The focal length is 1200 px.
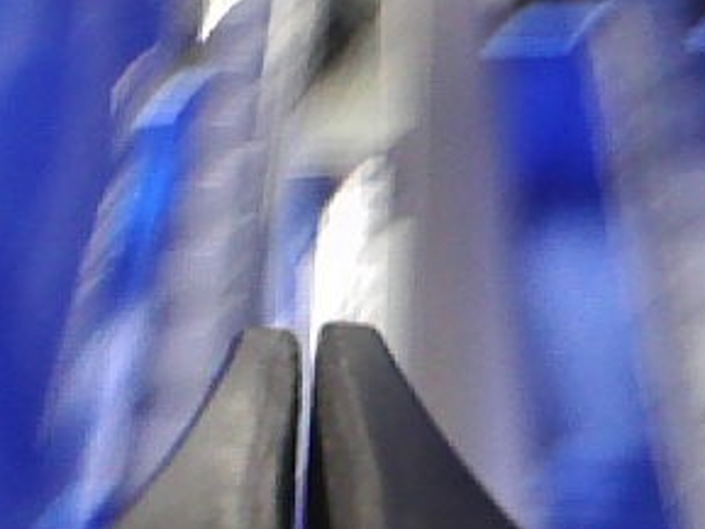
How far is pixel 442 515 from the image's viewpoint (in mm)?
84

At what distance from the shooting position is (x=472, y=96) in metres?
0.433

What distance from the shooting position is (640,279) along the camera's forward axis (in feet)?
1.374

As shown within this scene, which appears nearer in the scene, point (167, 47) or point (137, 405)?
point (137, 405)

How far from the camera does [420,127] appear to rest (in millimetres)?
425

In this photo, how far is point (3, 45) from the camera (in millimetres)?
259

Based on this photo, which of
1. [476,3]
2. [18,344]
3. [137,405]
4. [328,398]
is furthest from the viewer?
[476,3]

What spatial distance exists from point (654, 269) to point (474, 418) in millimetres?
111

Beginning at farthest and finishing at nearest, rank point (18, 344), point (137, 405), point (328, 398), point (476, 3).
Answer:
point (476, 3)
point (137, 405)
point (18, 344)
point (328, 398)

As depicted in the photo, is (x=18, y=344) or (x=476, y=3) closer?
(x=18, y=344)

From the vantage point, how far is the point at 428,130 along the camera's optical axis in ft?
1.390

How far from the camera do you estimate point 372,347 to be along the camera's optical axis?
11.3 cm

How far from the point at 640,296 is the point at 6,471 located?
0.219 metres

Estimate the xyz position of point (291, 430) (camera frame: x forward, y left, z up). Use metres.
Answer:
(0.100, 0.005, -0.013)

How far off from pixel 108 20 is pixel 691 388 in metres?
0.226

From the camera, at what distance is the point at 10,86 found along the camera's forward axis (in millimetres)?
280

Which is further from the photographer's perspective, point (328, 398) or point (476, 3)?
point (476, 3)

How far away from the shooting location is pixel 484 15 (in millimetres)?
465

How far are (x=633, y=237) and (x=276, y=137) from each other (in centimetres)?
14.2

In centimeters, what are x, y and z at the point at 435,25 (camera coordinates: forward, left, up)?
(46.6, -3.3, 9.3)

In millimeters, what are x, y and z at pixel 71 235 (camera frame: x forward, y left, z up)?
(371, 86, 9)

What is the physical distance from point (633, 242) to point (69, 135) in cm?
19.8

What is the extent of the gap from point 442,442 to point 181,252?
0.336 m
